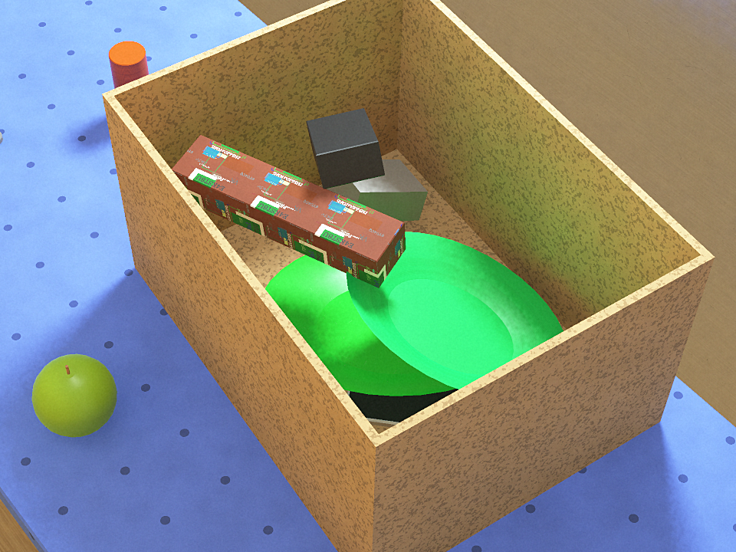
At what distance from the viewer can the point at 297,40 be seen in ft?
3.822

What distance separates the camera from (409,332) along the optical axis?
1076 millimetres

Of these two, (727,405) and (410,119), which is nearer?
(410,119)

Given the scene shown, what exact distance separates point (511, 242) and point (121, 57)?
42.6 cm

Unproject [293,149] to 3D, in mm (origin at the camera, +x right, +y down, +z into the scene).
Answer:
(-70, -119, 1262)

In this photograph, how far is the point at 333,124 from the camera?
3.709 feet

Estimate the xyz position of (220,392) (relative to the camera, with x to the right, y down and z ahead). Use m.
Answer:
(-0.129, 0.102, 1.168)

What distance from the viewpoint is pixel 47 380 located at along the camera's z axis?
1.100m

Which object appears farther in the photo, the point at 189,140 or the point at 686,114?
the point at 686,114

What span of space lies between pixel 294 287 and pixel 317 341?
74 millimetres

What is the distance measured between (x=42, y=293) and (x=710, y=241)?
0.730 meters

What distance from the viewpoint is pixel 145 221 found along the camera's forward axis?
1.146 m

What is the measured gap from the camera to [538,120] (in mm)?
1100

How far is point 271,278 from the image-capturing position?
4.090 feet

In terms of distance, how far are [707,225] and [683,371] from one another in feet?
0.813

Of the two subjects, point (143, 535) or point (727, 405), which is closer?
point (143, 535)

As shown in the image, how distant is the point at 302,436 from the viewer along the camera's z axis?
1.016 metres

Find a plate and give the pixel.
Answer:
(453,310)
